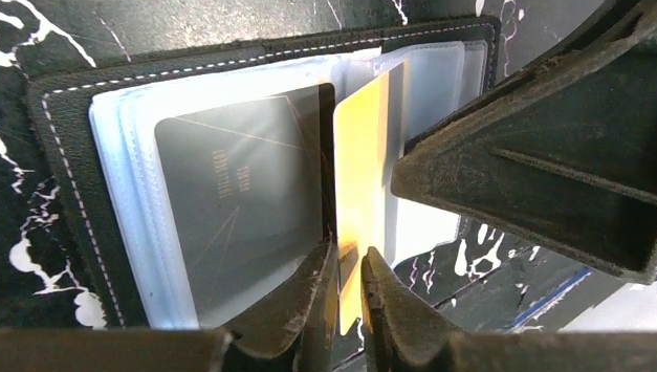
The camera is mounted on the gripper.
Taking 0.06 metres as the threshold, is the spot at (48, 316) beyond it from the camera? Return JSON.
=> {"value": true}
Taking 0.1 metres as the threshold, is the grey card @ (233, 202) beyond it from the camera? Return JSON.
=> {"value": true}
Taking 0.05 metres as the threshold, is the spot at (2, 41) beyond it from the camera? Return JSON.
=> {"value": true}
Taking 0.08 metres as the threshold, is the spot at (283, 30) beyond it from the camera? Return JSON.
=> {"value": true}
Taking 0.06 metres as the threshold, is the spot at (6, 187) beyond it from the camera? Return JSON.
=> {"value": true}
